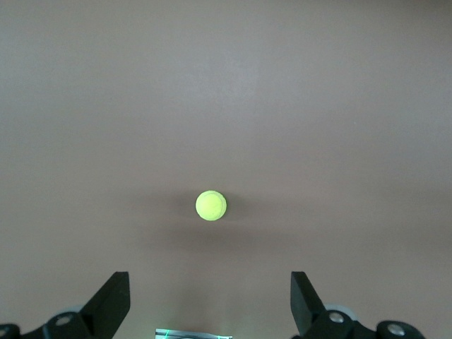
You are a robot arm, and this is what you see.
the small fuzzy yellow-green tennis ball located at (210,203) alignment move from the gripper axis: Left by 2.7 centimetres, then down by 3.7 centimetres.
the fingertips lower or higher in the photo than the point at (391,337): Higher.
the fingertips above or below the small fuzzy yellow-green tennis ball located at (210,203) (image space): Below.
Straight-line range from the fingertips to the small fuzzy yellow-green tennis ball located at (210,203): 40.8 centimetres.
